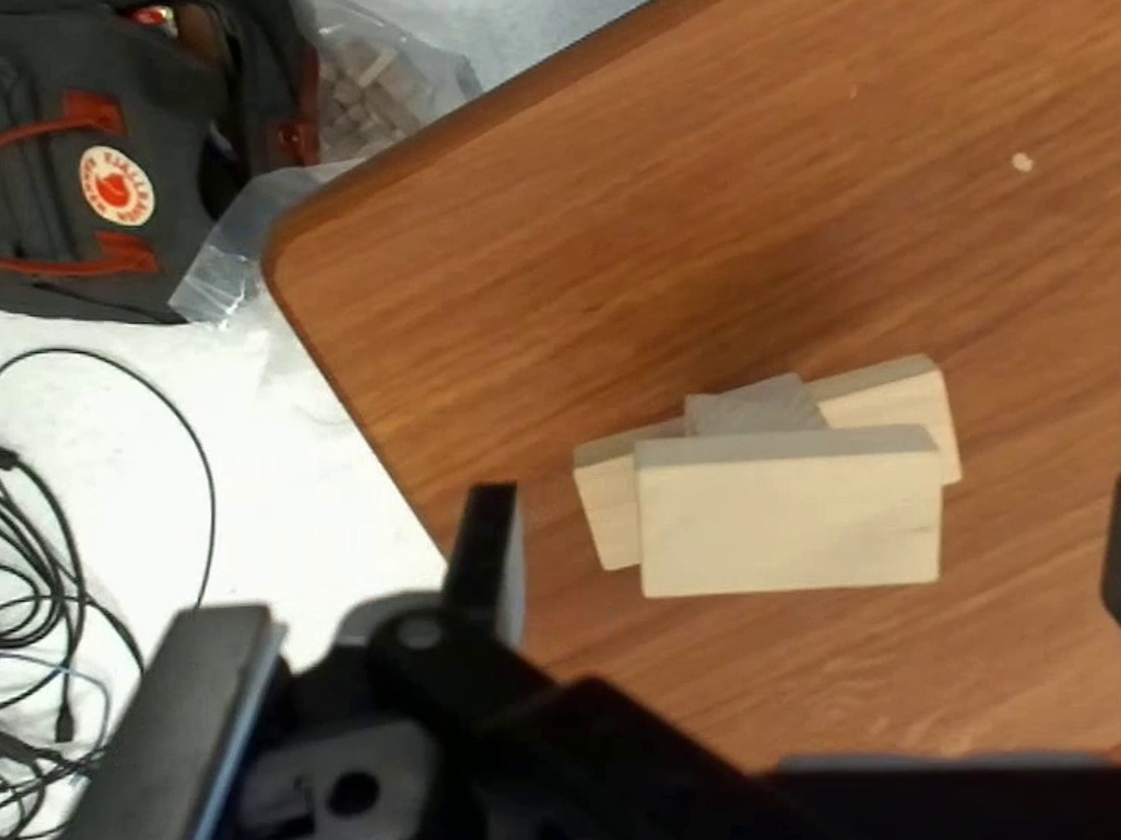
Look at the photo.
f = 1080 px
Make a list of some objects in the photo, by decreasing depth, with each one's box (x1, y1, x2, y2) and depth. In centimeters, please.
- wooden block: [380, 59, 435, 111], 92.5 cm
- wooden block: [685, 373, 828, 436], 24.8 cm
- wooden block: [809, 355, 961, 485], 24.3 cm
- wooden block: [574, 419, 685, 571], 24.2 cm
- wooden block: [634, 426, 942, 597], 20.6 cm

